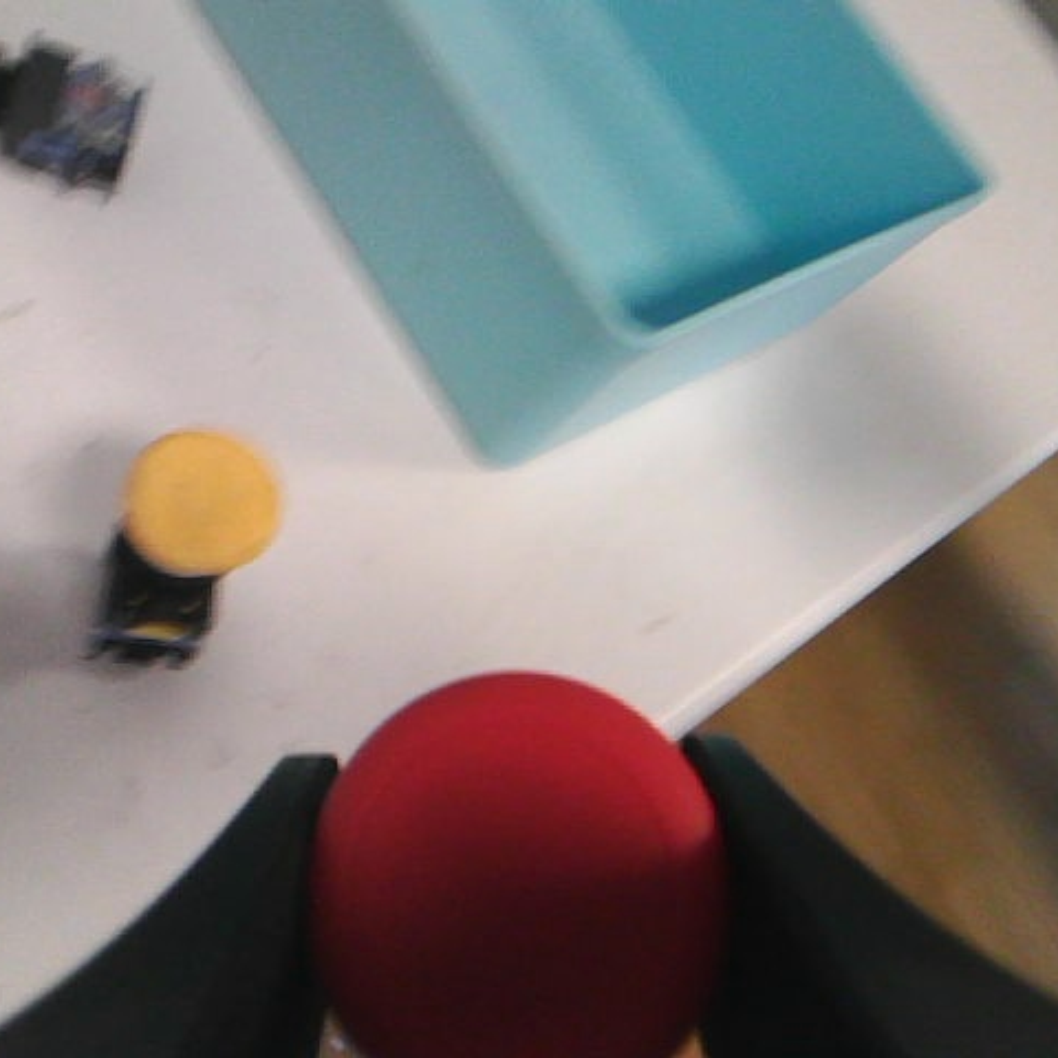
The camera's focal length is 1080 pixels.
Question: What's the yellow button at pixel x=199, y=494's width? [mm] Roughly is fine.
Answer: 37 mm.

